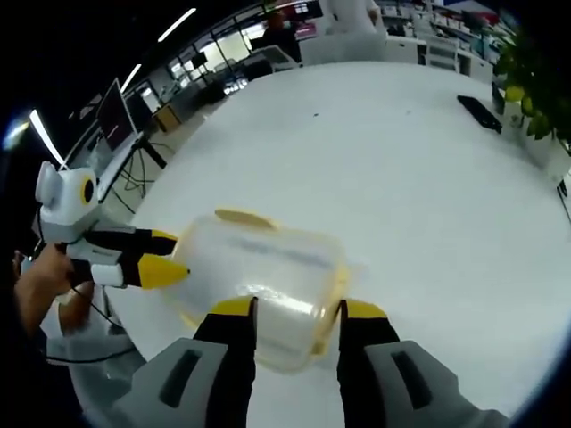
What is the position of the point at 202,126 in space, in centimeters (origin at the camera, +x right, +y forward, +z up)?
(-35.5, 61.2, 35.3)

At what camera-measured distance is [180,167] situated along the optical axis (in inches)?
18.08

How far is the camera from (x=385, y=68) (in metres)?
0.50

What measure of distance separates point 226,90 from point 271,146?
493.2 cm

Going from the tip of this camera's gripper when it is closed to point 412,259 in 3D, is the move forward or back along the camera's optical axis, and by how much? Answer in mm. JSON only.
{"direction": "forward", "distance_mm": 40}

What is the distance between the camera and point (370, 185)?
0.766ft

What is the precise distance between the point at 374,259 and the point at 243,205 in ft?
0.66

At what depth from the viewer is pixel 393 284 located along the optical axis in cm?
16.2

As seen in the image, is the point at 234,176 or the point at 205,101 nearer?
the point at 234,176

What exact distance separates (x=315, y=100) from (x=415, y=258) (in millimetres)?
439

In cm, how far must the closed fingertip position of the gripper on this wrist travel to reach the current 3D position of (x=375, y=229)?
11.7

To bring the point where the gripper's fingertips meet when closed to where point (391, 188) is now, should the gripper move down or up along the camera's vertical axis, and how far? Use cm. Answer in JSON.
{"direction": "up", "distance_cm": 9.2}

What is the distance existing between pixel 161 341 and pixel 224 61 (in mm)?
5483

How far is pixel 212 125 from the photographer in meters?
0.56

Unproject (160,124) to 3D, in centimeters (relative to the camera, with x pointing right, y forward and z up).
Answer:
(-357.2, 367.3, 248.3)

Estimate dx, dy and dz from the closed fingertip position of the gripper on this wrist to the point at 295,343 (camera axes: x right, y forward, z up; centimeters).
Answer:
(-0.9, 0.9, -5.4)

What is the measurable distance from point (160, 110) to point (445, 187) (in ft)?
18.17

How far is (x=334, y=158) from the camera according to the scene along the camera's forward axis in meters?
0.28

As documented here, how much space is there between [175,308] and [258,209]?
200mm

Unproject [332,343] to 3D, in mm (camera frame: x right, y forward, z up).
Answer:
(38, 151, -123)

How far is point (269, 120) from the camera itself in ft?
1.39

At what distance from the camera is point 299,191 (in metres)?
0.27

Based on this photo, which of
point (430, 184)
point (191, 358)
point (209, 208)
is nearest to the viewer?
point (191, 358)

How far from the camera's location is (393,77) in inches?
16.87

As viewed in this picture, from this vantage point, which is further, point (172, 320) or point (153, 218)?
point (153, 218)

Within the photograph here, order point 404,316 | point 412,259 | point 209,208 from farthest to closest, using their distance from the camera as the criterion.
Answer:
point 209,208 > point 412,259 > point 404,316

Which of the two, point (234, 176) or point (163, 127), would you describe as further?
point (163, 127)
